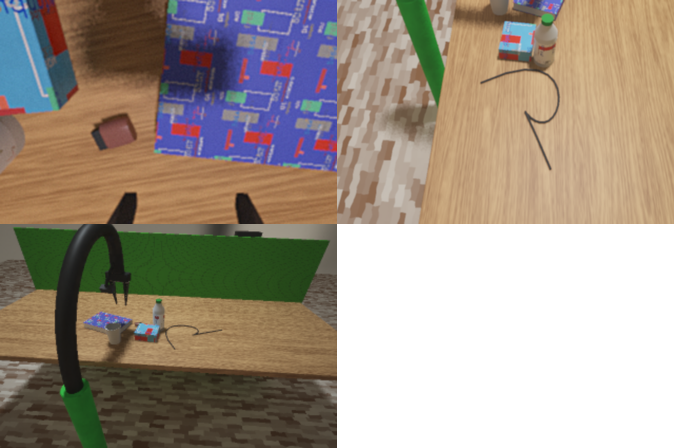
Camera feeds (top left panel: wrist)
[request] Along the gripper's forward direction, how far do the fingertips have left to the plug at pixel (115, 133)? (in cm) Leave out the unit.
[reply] 11.3
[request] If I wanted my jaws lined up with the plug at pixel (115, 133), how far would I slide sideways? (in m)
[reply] 0.064 to the left
